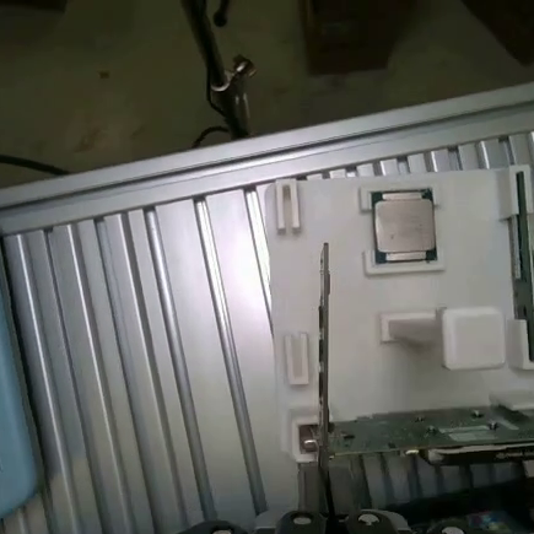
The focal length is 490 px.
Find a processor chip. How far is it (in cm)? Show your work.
Location: (405, 238)
Edge pixels: (402, 192), (406, 260)
Size in pixels = √((406 − 402)² + (260 − 192)²) = 68 px
Actual size ≈ 5.0 cm
Distance from the camera = focal length × actual size ÷ size in pixels = 490 × 5.0 ÷ 68 = 36.0 cm
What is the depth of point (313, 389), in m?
0.360
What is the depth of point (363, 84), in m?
1.241
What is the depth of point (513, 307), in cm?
36.0
